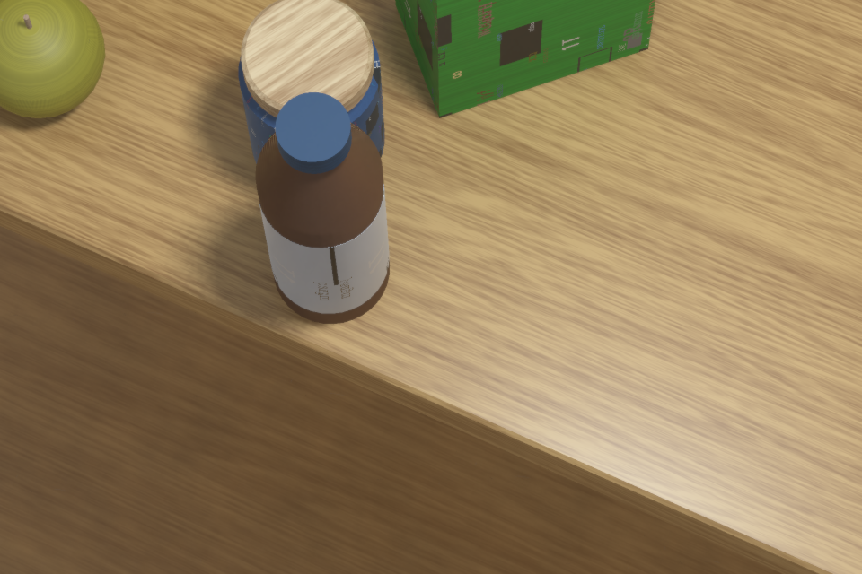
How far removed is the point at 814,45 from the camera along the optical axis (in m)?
1.32

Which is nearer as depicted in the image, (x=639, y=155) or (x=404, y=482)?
(x=639, y=155)

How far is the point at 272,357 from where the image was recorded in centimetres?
213.8

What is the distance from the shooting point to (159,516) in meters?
2.10

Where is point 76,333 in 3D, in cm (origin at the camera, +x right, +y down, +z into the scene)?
(-26.8, 3.5, 214.6)

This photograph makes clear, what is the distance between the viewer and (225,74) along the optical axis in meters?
1.32

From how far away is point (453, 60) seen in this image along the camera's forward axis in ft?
4.12

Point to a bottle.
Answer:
(323, 211)

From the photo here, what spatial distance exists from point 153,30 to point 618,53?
217 millimetres

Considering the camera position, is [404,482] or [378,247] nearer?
[378,247]

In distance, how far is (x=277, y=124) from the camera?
1129 millimetres

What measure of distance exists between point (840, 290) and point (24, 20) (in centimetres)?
38.5

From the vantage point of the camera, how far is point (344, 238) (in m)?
1.18

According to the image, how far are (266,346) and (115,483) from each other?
0.15m

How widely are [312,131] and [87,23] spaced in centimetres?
19.6

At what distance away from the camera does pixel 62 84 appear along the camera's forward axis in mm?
1274

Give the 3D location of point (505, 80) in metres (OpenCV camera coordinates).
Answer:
(0.034, -0.094, 1.296)

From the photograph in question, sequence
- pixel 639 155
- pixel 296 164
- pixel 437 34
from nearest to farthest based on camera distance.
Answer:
1. pixel 296 164
2. pixel 437 34
3. pixel 639 155
